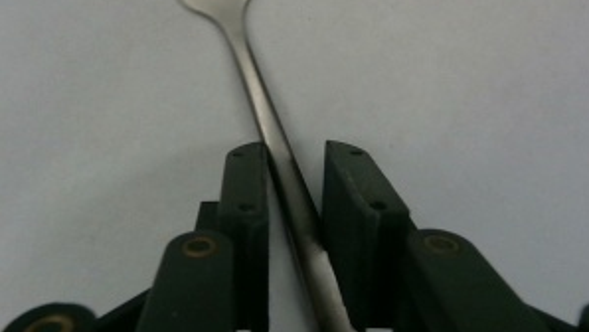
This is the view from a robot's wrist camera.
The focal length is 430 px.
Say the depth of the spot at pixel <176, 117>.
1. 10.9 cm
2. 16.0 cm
1. 10.9 cm
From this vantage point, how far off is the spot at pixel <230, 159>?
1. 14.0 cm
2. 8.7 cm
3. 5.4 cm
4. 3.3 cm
2. 8.7 cm
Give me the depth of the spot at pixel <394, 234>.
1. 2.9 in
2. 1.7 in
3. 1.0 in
1. 2.9 in
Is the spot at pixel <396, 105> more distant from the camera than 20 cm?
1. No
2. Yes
1. No
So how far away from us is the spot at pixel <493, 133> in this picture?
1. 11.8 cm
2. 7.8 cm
1. 11.8 cm
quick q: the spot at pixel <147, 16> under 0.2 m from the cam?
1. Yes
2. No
1. Yes
